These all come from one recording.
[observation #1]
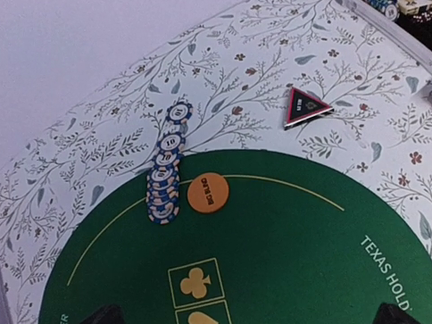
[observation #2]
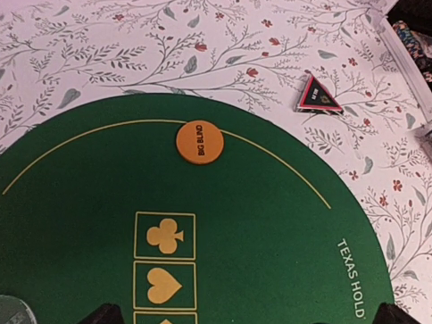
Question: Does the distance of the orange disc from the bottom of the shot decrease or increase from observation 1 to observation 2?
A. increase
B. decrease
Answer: A. increase

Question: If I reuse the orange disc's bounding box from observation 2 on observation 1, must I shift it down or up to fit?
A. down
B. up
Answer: A. down

